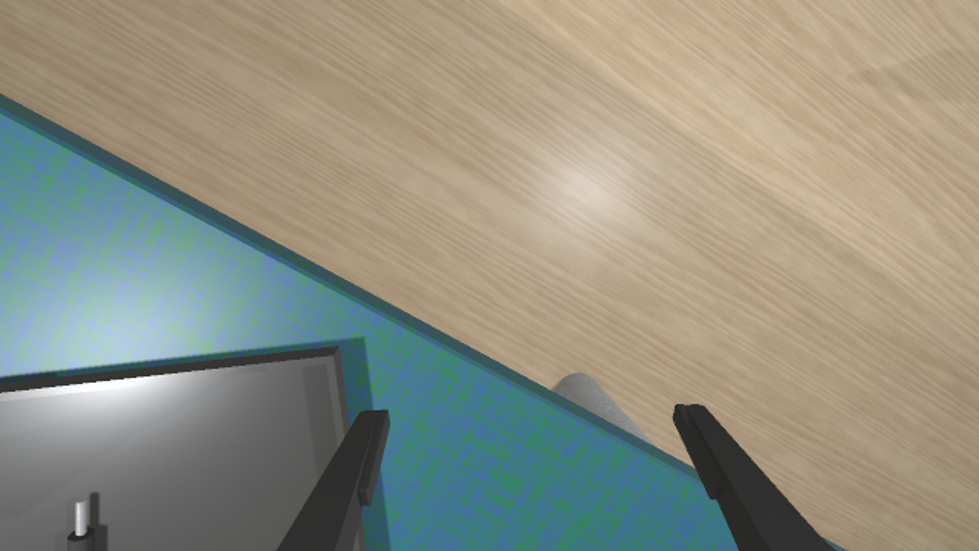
[request] teleop check: sideways distance from claw to the tray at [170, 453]?
[reply] Just about 17.2 cm left.
[request] Is the plug at a distance of less than 50 cm from the tips of the gripper fingers? Return a boolean.
[reply] True
[request] What's the distance from the claw tips to the spot at [230, 273]?
[reply] About 18.1 cm from the spot at [230, 273].
[request] on the wrist cam picture how far up or down is the tray from where the fingers aim
[reply] Just 10.2 cm down.
[request] Does the spot at [230, 291] lie closer than 40 cm to the tips of the claw? Return a boolean.
[reply] True
